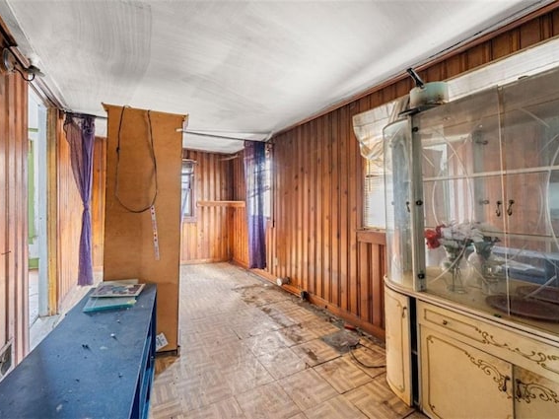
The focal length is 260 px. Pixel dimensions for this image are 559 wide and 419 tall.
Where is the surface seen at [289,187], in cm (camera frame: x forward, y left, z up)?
(406, -14, 34)

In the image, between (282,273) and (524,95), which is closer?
(524,95)

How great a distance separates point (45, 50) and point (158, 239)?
1.65 m

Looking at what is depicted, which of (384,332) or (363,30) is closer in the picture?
(363,30)

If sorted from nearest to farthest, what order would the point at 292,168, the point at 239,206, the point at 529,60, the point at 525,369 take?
1. the point at 525,369
2. the point at 529,60
3. the point at 292,168
4. the point at 239,206

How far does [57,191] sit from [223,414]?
309 centimetres

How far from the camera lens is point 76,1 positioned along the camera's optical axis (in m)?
1.43

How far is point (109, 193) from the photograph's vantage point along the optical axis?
210cm

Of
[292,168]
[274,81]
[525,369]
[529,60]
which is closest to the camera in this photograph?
[525,369]

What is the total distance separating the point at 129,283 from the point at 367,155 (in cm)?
242

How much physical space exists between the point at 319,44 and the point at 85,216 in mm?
3670

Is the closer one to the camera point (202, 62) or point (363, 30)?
point (363, 30)

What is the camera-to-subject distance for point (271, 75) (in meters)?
2.37

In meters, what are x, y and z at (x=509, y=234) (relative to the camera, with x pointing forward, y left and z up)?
(1.62, -1.37, -0.15)

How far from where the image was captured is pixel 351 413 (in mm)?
1674

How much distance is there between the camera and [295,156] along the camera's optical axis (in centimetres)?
391

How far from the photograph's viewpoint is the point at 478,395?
140 centimetres

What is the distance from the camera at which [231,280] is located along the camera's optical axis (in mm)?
4569

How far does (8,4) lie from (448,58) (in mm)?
2963

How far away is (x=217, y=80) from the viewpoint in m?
2.44

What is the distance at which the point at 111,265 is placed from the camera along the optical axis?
209 centimetres

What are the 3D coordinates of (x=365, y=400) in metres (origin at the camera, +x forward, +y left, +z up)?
(1.79, -0.57, -1.29)

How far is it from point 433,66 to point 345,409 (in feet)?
8.75
